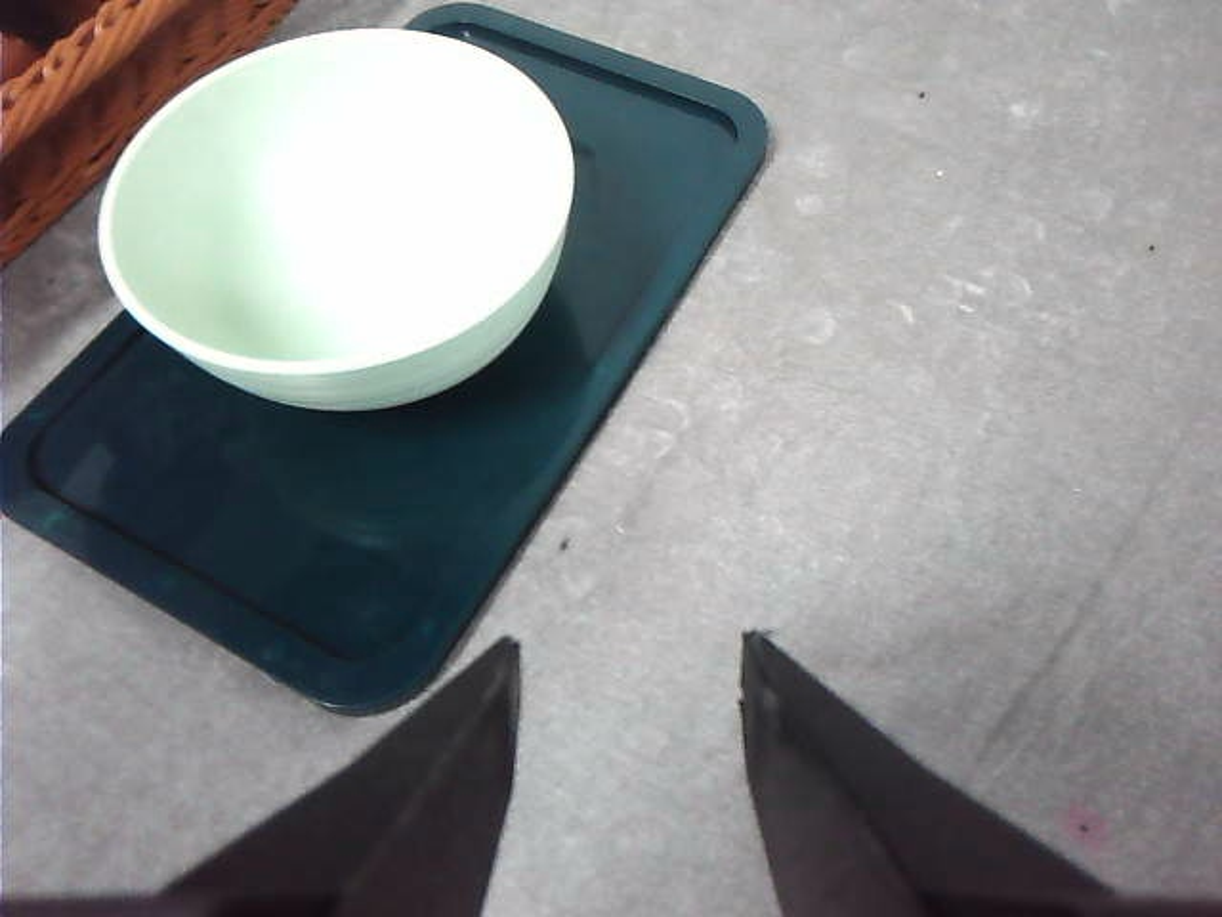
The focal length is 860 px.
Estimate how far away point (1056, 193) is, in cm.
32.4
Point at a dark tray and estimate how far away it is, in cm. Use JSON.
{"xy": [438, 553], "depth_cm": 25.5}
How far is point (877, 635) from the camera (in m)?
0.247
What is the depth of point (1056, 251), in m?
0.312
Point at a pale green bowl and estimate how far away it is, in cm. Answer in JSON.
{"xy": [335, 190], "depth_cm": 29.3}
